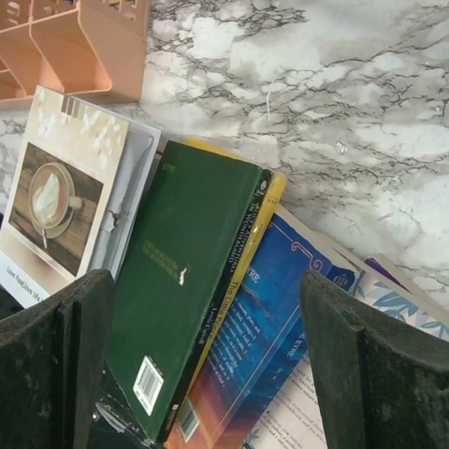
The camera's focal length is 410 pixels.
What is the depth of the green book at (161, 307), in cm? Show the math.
Physical size: about 21.5 cm
Edge pixels: (126, 399), (220, 155)
Size in pixels = sqrt((220 - 126)^2 + (399 - 155)^2) = 261 px
Depth = focal length * physical size / size in pixels = 410 * 21.5 / 261 = 33.8 cm
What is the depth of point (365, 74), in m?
0.317
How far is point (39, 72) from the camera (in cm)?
51.8
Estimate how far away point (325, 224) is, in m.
0.333
